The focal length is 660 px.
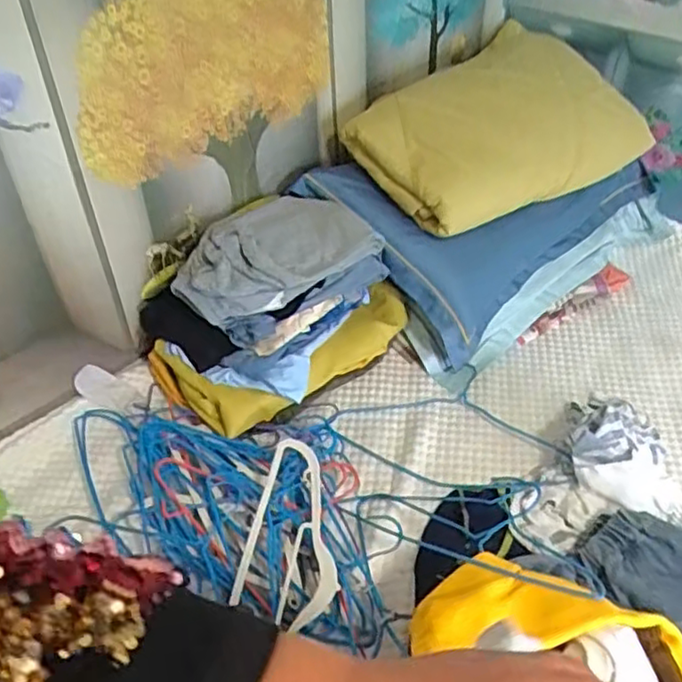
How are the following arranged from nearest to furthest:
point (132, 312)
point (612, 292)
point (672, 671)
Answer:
point (672, 671), point (132, 312), point (612, 292)

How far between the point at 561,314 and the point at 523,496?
0.456 meters

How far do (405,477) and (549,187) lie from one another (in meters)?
0.591

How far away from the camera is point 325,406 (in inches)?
46.13

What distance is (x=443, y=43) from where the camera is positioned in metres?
1.389

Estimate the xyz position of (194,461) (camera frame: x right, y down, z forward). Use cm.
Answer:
(-23.6, 19.4, 106.6)

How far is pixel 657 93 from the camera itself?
1.345m

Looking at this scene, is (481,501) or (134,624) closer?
(134,624)

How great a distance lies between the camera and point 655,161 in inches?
56.72

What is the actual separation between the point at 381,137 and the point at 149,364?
1.865 ft

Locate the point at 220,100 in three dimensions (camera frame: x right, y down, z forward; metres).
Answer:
(-0.192, -0.382, 1.053)

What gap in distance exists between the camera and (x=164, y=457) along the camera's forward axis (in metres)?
1.067

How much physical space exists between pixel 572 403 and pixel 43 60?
3.398ft

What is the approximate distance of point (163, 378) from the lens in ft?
3.922

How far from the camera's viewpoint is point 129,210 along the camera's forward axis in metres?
1.107

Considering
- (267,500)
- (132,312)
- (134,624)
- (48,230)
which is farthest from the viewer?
(132,312)

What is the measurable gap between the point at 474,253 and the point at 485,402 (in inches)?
10.64

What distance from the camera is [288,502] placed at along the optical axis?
3.303 ft

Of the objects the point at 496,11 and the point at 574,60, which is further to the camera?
the point at 496,11

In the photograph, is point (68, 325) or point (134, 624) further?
point (68, 325)

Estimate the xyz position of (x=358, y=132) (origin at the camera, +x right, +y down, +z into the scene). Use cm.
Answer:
(3.0, -35.8, 114.3)

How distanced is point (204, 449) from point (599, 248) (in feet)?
2.998

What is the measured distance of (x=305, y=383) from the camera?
1.107 m
